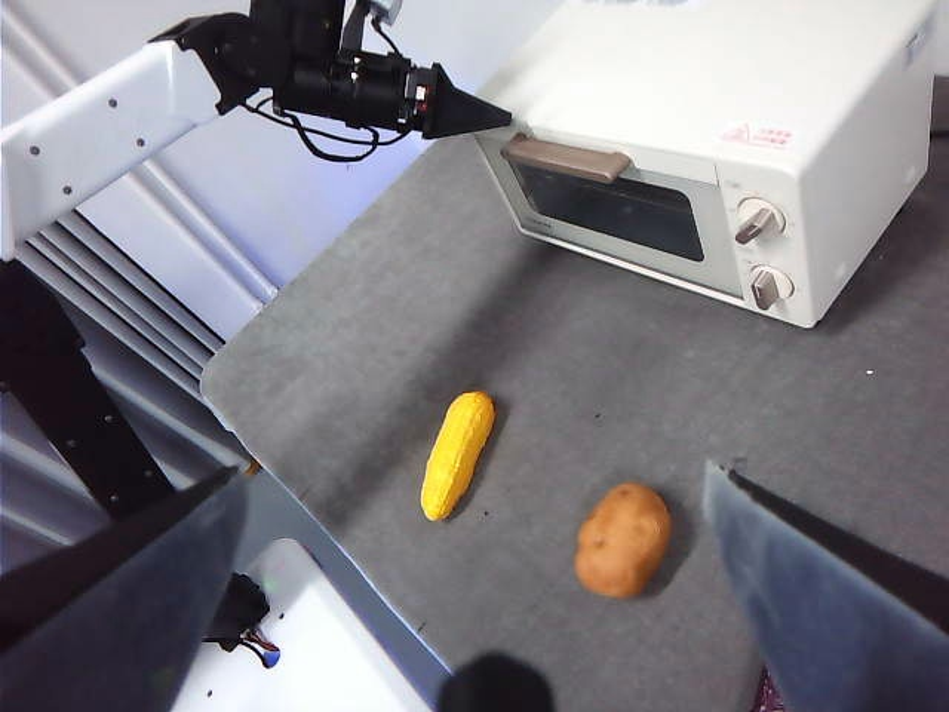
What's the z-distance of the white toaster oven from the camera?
470 millimetres
